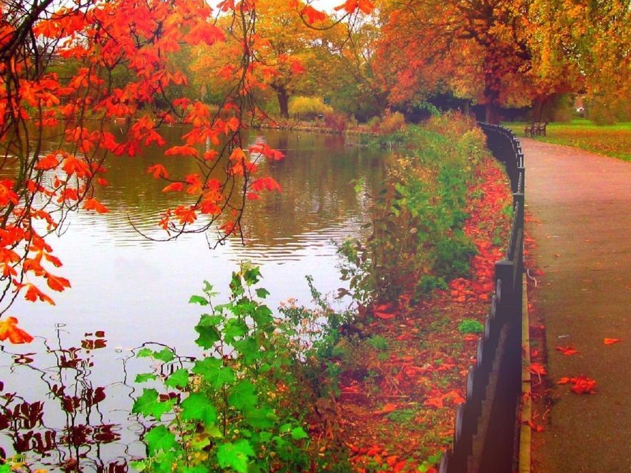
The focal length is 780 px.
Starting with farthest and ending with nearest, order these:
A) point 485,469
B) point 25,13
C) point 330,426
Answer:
point 330,426 > point 25,13 > point 485,469

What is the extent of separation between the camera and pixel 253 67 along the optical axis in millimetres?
5983

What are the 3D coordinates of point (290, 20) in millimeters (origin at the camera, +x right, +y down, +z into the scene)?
(-2096, -18267, 65068)

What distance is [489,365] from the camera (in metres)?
3.84

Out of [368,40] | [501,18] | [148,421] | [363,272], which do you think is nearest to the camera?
[148,421]

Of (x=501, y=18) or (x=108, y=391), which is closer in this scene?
(x=108, y=391)

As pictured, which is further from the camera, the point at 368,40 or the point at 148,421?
the point at 368,40

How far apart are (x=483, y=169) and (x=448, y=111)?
2177 centimetres

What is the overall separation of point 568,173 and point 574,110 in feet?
181

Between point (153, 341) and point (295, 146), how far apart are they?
35919 millimetres

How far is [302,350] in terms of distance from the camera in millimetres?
7812

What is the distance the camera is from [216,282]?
1166cm

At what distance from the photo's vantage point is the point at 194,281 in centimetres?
1192

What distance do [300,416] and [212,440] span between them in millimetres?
1448

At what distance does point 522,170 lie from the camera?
11672mm

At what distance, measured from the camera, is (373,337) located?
8.26 m

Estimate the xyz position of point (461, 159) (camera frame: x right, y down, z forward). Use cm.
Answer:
(360, -192, 1948)

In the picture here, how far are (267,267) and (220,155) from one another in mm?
6774

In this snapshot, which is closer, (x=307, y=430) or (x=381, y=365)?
(x=307, y=430)

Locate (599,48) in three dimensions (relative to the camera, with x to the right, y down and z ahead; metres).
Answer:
(8.20, -5.47, 22.78)

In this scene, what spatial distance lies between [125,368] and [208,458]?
4.14 meters

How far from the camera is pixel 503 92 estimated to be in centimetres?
4916

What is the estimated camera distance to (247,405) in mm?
4332
